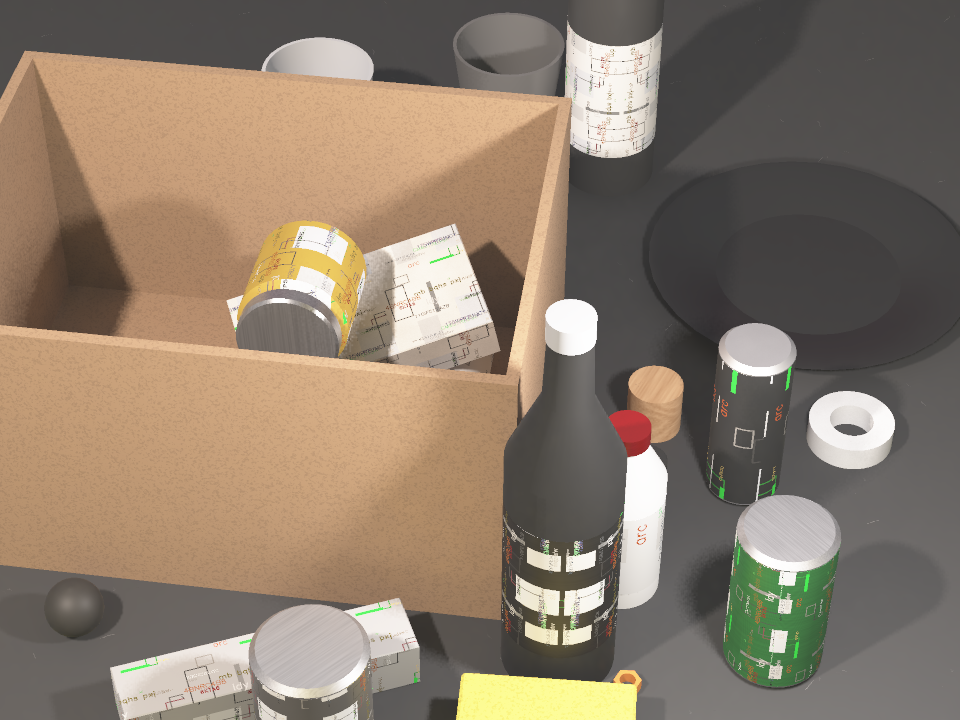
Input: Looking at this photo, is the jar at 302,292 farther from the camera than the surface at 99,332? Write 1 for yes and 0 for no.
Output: 0
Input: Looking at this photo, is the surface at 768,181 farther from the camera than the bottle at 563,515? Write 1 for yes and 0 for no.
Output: 1
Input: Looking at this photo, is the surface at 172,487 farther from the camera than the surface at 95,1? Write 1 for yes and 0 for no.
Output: 0
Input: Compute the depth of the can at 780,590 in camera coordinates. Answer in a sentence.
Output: It's roughly 140 cm from the lens.
